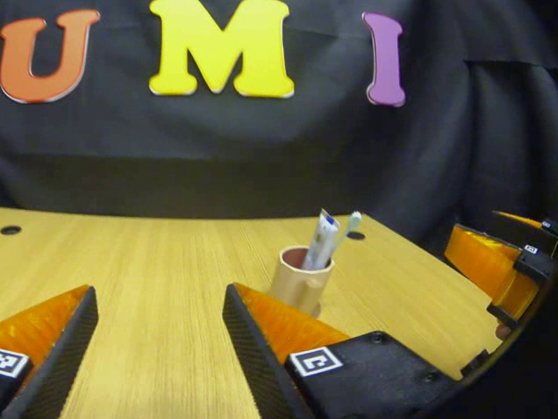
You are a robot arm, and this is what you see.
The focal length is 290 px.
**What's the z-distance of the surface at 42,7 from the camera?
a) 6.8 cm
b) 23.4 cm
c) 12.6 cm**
b

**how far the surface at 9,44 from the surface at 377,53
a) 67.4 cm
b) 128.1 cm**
a

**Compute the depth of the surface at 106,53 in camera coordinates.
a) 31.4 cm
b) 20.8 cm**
a

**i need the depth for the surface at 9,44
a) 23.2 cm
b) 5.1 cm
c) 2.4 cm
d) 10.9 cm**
a

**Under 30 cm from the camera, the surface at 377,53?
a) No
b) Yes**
a

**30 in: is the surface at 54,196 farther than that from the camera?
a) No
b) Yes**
a

